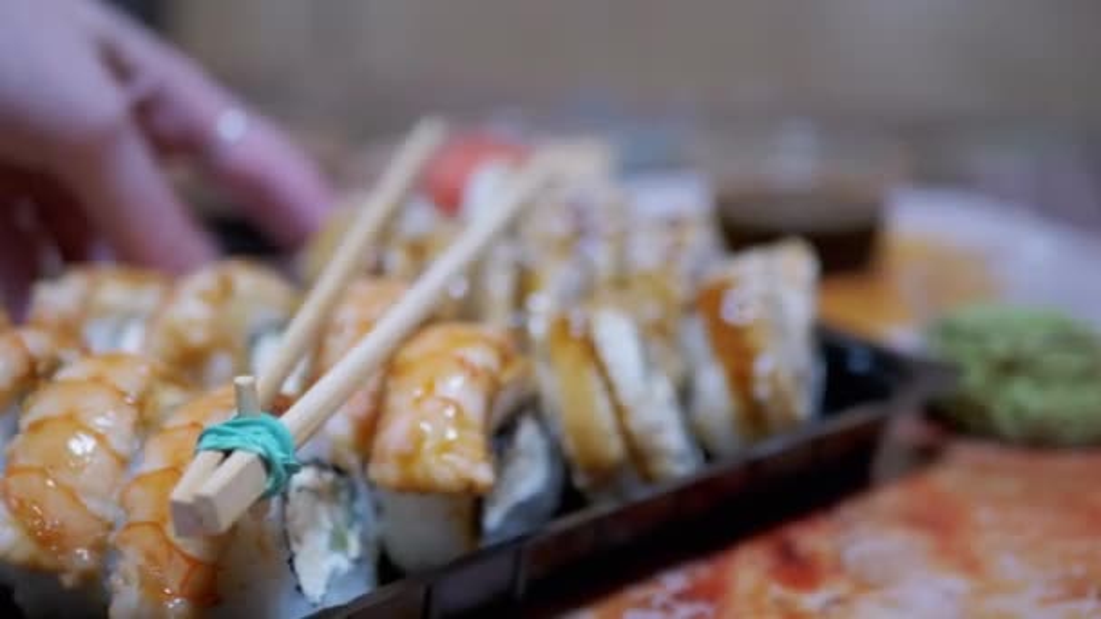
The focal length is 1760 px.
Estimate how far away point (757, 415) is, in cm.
39.6
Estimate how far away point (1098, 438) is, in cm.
45.1
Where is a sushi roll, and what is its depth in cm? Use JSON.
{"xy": [446, 440], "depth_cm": 32.7}
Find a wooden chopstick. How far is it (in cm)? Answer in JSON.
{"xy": [323, 295], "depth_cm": 35.6}
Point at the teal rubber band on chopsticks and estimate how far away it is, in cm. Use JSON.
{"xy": [258, 444], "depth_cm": 29.9}
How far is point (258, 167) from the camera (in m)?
0.484
